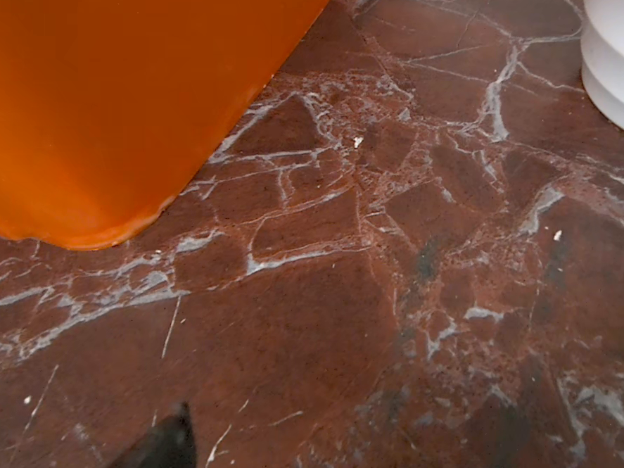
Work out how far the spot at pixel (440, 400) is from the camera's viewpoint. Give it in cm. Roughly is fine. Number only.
16
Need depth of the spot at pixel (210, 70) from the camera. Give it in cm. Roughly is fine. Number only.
22
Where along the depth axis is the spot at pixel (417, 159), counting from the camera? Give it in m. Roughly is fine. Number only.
0.22
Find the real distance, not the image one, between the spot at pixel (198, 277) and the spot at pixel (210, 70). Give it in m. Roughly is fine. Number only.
0.08
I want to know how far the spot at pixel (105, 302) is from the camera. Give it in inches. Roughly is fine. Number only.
8
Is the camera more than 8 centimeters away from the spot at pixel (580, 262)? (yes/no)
yes
